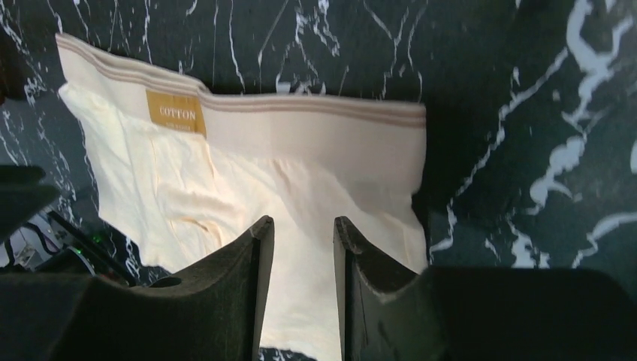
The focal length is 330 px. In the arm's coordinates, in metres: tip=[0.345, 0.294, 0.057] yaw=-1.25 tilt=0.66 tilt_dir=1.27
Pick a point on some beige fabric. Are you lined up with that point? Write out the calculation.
Beige fabric: pixel (306, 159)
Spot straight below the gripper: (344, 184)
Offset right in the picture ≈ -0.024 m
Offset up in the picture ≈ 0.010 m
Picture right, in the arm's axes = (cos(yaw), sin(yaw)) = (cos(-1.25), sin(-1.25)) = (0.315, -0.949)
Picture up, in the arm's axes = (-sin(yaw), cos(yaw)) = (0.949, 0.315)
Move = offset right · picture right + offset up · picture up = -0.024 · (0.315, -0.949) + 0.010 · (0.949, 0.315) = (0.002, 0.026) m
New position = tip + move = (0.345, 0.294) + (0.002, 0.026) = (0.347, 0.320) m
Length of the move = √(0.002² + 0.026²) = 0.026 m
Lined up (within 0.02 m)? 0.026 ≥ 0.02, so no
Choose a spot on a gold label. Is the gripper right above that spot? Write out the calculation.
Gold label: pixel (173, 109)
Spot straight below the gripper: (344, 184)
Offset right in the picture ≈ -0.129 m
Offset up in the picture ≈ 0.025 m
Picture right, in the arm's axes = (cos(yaw), sin(yaw)) = (cos(-1.25), sin(-1.25)) = (0.315, -0.949)
Picture up, in the arm's axes = (-sin(yaw), cos(yaw)) = (0.949, 0.315)
Move = offset right · picture right + offset up · picture up = -0.129 · (0.315, -0.949) + 0.025 · (0.949, 0.315) = (-0.017, 0.130) m
New position = tip + move = (0.345, 0.294) + (-0.017, 0.130) = (0.328, 0.424) m
Length of the move = √((-0.017)² + 0.130²) = 0.131 m
Lined up (within 0.02 m)? 0.131 ≥ 0.02, so no
